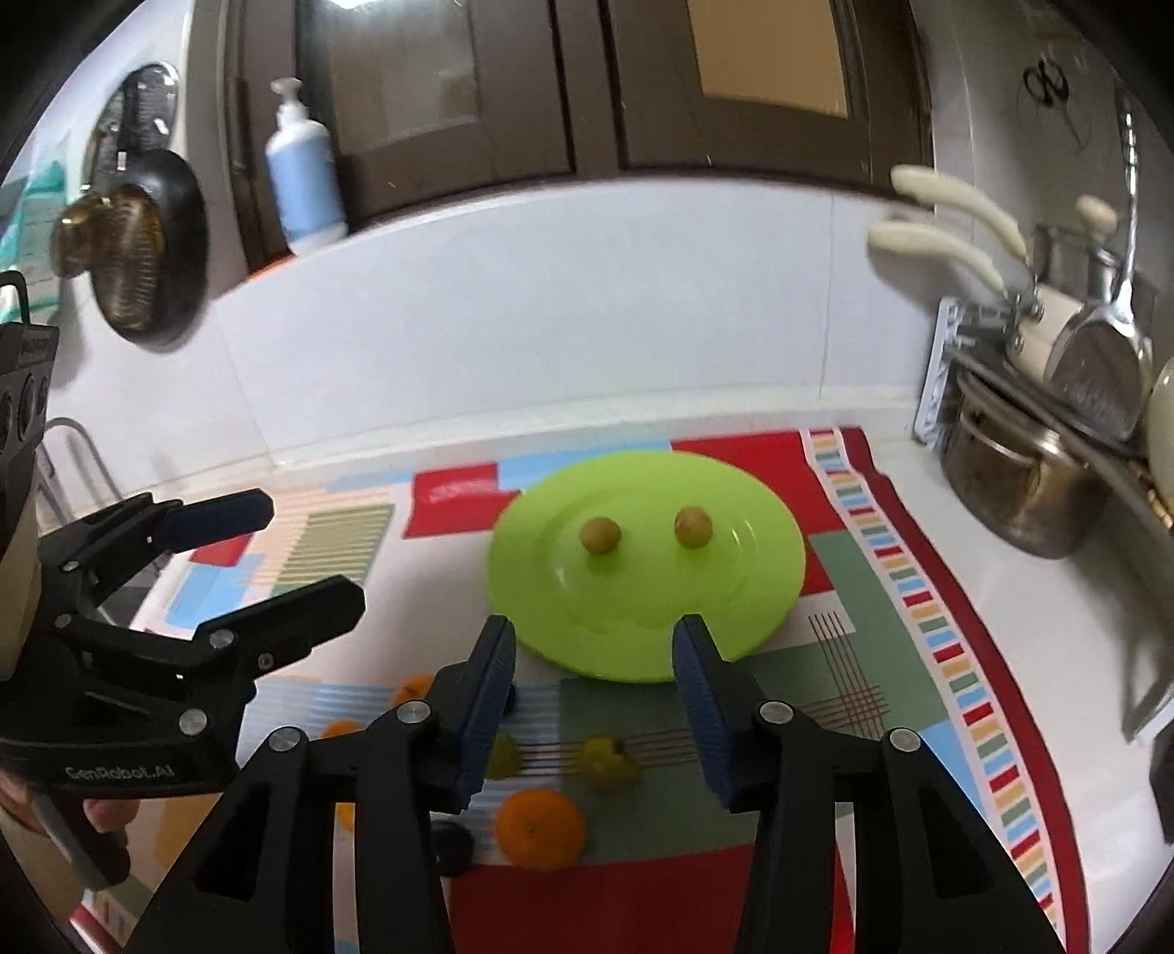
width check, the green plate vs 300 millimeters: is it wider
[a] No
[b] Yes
a
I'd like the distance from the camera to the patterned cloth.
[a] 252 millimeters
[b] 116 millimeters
a
